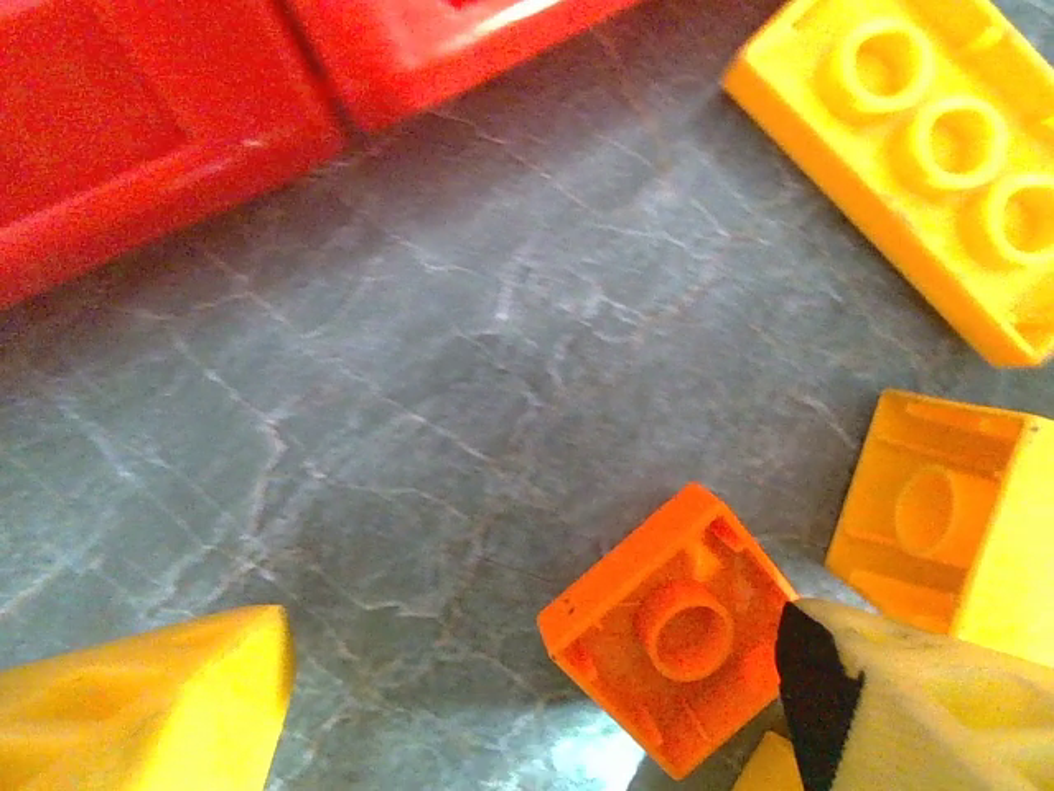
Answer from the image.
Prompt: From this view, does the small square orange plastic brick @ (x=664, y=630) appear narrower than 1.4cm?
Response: Nope

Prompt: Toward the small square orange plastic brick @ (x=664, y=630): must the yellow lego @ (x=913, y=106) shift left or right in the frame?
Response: Left

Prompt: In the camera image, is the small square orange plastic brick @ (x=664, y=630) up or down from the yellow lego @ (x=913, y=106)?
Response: Down

